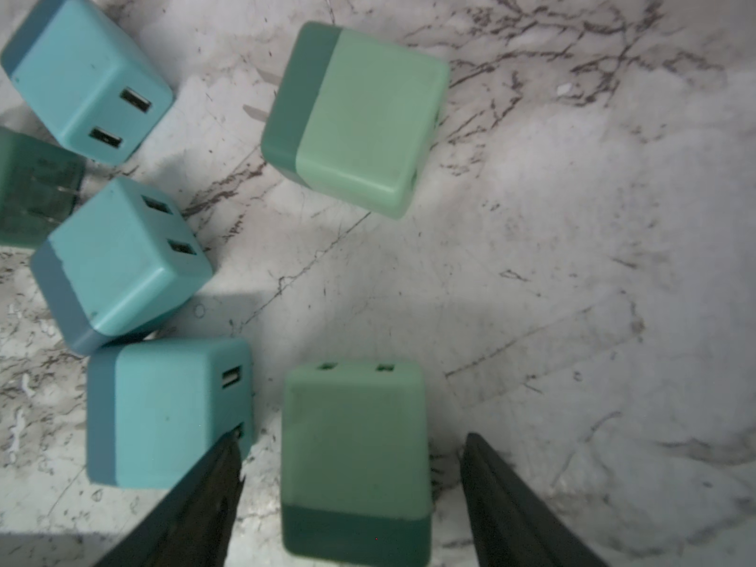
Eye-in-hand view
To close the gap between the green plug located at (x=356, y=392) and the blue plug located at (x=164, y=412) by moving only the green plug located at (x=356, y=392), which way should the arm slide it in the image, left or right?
Left.
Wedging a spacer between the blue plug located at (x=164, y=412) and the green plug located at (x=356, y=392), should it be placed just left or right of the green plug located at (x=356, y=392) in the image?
Left.
